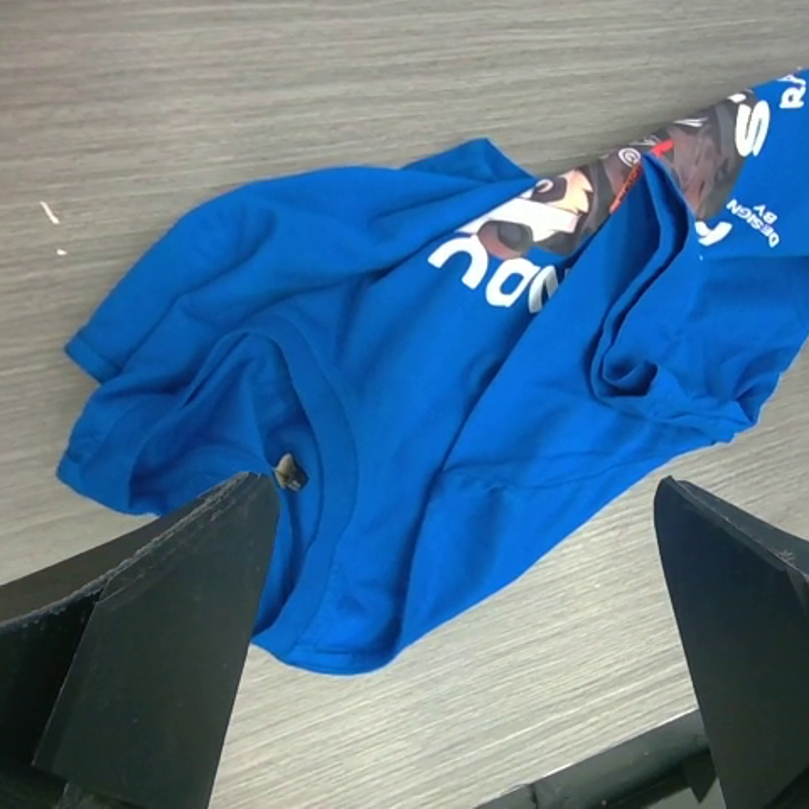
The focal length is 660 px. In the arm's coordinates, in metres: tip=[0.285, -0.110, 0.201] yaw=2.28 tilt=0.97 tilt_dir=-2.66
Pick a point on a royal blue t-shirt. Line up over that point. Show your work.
Royal blue t-shirt: pixel (474, 341)
Where the gripper would land: (357, 465)
Gap right in the picture: about 0.056 m
Gap up in the picture: about 0.059 m
Picture right, in the arm's axes = (cos(yaw), sin(yaw)) = (cos(2.28), sin(2.28)) = (-0.651, 0.759)
Picture up, in the arm's axes = (-sin(yaw), cos(yaw)) = (-0.759, -0.651)
Move = gap right * picture right + gap up * picture up = 0.056 * (-0.651, 0.759) + 0.059 * (-0.759, -0.651) = (-0.081, 0.004) m
Target = tip + move = (0.285, -0.110) + (-0.081, 0.004) = (0.204, -0.106) m
Distance to move = sqrt((-0.081)^2 + 0.004^2) = 0.081 m
Lined up before moving (within 0.02 m)? 0.081 >= 0.02, so no
